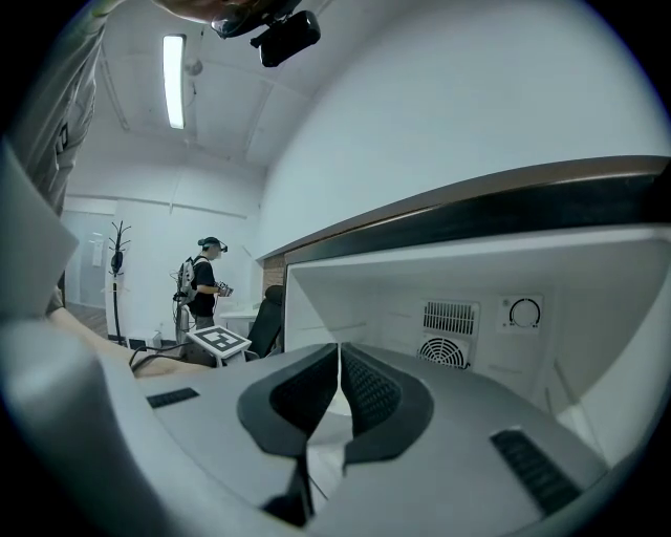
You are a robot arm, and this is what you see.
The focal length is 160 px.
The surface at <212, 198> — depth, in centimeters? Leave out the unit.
203.0

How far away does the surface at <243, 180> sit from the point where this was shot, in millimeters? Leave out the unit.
2301

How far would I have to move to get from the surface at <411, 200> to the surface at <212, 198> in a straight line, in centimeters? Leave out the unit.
290.8

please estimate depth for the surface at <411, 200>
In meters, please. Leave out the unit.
0.406

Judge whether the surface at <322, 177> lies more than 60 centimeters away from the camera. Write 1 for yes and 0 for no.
1

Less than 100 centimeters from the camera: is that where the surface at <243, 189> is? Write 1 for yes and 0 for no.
0

